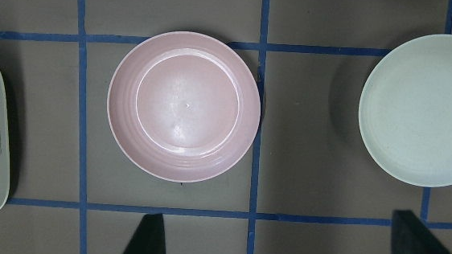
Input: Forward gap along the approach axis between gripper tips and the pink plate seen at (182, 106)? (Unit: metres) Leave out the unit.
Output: 0.352
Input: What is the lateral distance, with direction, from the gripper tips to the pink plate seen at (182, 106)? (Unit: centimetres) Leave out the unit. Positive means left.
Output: +10.2
